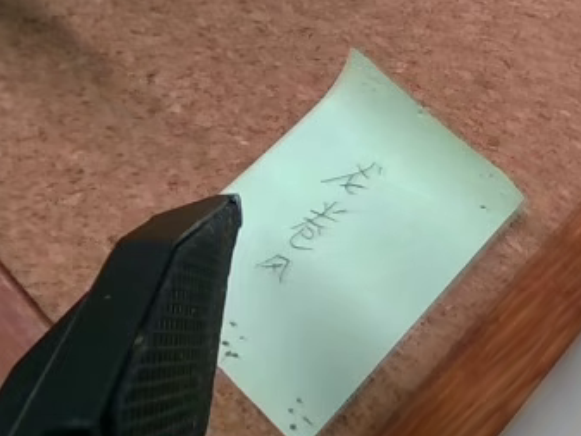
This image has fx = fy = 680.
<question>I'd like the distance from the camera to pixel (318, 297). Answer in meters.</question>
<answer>0.145 m</answer>
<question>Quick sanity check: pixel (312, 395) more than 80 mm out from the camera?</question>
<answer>yes</answer>
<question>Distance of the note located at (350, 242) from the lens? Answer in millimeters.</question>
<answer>149 mm</answer>
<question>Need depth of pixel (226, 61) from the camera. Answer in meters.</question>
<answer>0.162 m</answer>
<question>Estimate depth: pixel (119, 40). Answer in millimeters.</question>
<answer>164 mm</answer>
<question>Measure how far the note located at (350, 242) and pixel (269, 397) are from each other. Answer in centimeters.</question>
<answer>3.6 cm</answer>
